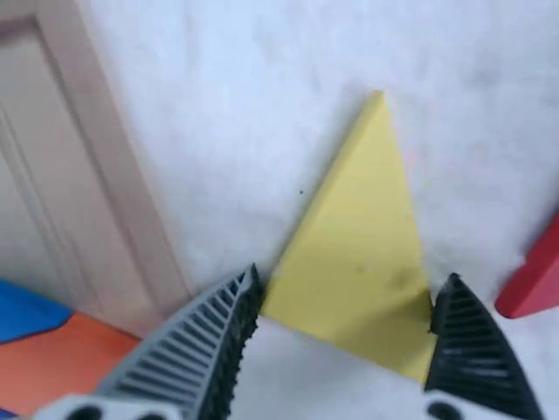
Guess how far the yellow triangle at (358, 254) is from the lens. Report lengths in meters.
Answer:
Approximately 0.110 m
is the spot at (509, 171) closer than 0.05 m to the camera
Answer:
No
Quick one: depth of the spot at (409, 168)? Report lengths in meters.
Answer:
Approximately 0.108 m
How far is the spot at (174, 299) from where the picture was taken? Report lengths in meters.
Answer:
Approximately 0.117 m
Quick sanity check: the spot at (482, 186) more than 0.08 m out from the camera?
Answer:
Yes
camera to the spot at (486, 92) distance pls
Report lengths in meters.
Answer:
Approximately 0.103 m
